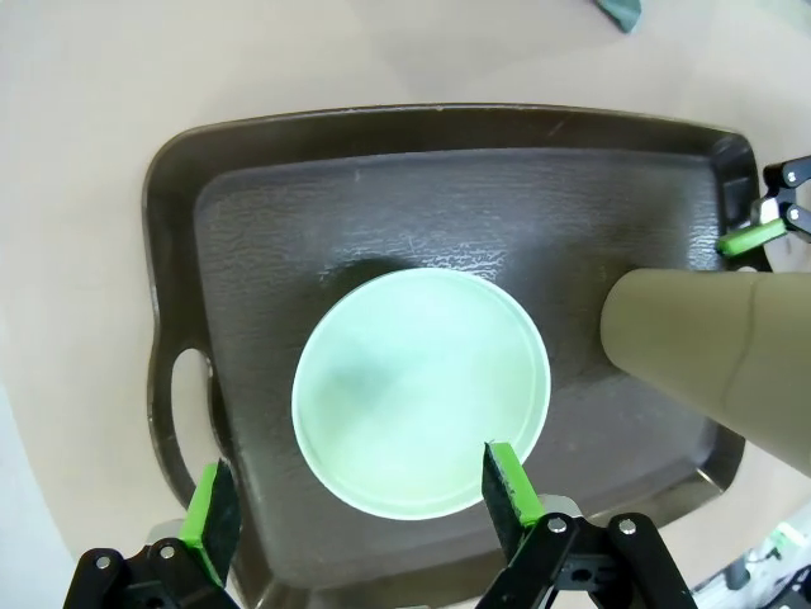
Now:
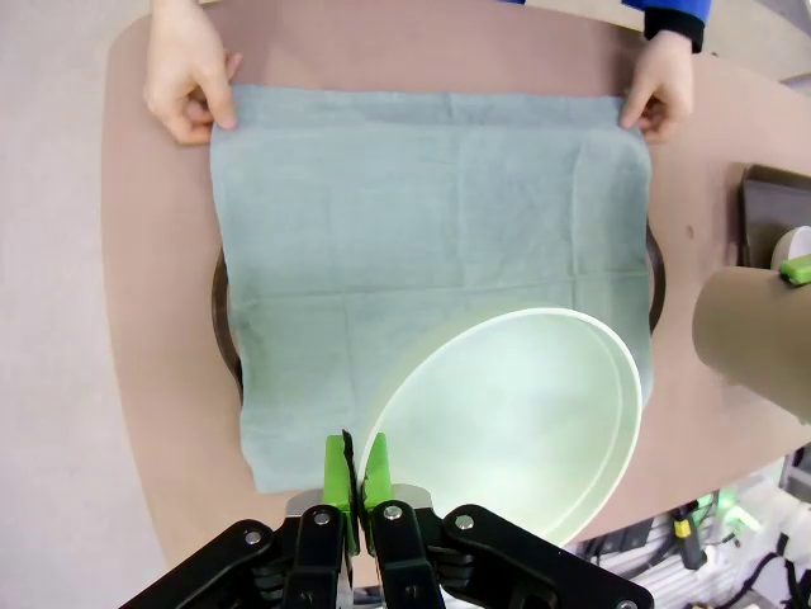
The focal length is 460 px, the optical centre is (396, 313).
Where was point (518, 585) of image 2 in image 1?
on the gripper
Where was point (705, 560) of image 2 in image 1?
[748, 578]
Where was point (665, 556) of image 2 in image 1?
[709, 579]
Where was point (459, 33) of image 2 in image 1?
out of view
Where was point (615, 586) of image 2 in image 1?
on the gripper
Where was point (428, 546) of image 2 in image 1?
on the gripper
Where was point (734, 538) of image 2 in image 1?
[776, 552]
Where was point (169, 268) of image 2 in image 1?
[86, 356]
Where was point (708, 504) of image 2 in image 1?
hidden
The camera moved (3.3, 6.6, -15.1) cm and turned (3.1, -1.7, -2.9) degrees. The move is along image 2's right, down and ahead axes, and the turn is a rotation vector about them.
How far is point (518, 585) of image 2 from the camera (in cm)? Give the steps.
Same point in image 1: it moves with the camera, so can't triangulate
Estimated depth ~ 8.6 cm
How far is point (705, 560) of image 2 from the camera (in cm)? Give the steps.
Same point in image 1: (748, 578)
Lens distortion: too large to triangulate
Estimated depth ~ 65.7 cm
